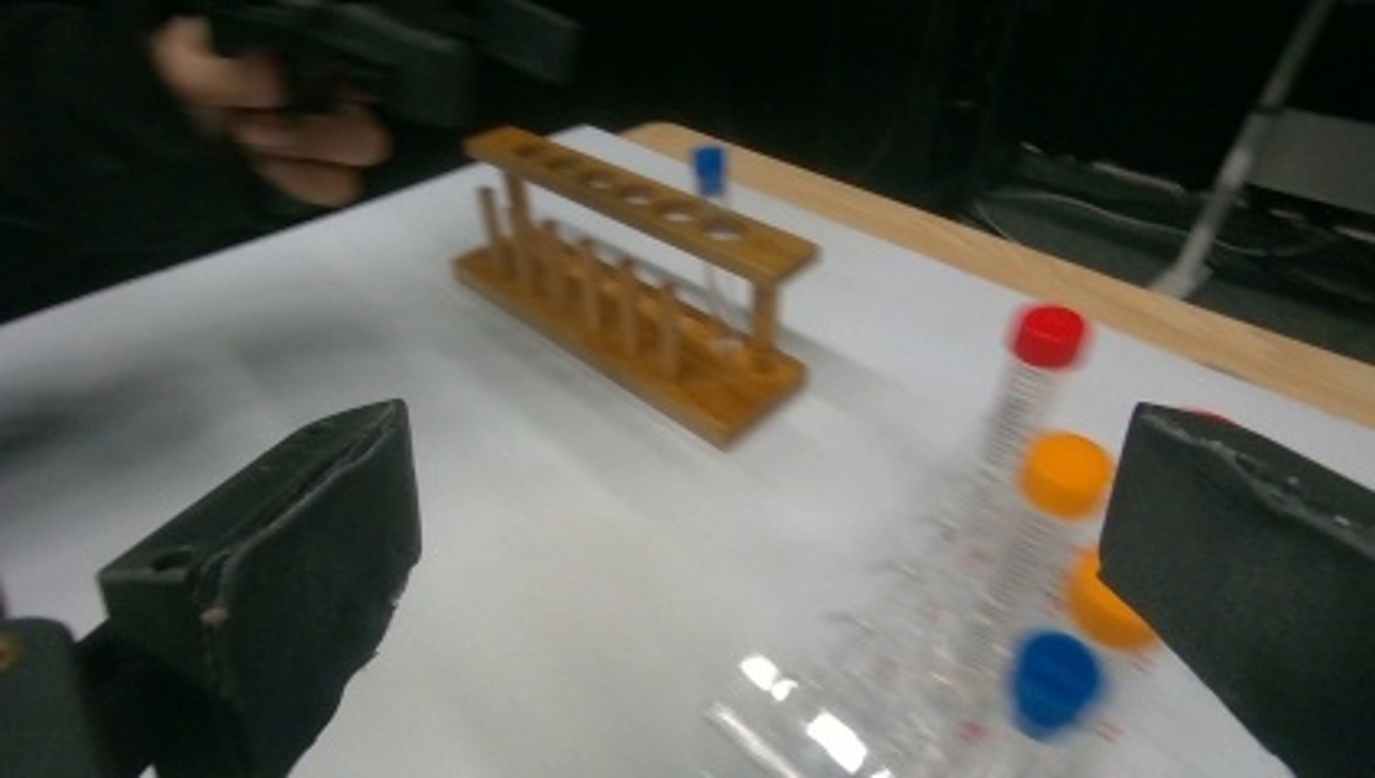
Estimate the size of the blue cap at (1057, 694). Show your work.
Actual size ≈ 1.8 cm
Edge pixels: (1057, 633), (1057, 730)
Size in pixels = 730 - 633 = 97 px
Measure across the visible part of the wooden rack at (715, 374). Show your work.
Actual size ≈ 9.9 cm
Edge pixels: (594, 364), (663, 189)
Size in pixels = sqrt((663 - 594)^2 + (364 - 189)^2) = 188 px
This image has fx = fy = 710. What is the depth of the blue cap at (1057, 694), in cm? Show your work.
Distance = focal length * actual size / size in pixels = 710 * 1.8 / 97 = 13.2 cm
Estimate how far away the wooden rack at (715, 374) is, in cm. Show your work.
Distance = focal length * actual size / size in pixels = 710 * 9.9 / 188 = 37.4 cm
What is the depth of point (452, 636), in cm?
27.2
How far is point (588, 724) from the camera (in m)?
0.244
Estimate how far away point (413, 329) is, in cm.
42.9
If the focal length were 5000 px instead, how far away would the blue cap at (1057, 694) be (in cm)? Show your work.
Distance = focal length * actual size / size in pixels = 5000 * 1.8 / 97 = 92.8 cm
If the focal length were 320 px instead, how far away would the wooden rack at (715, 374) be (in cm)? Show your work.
Distance = focal length * actual size / size in pixels = 320 * 9.9 / 188 = 16.9 cm
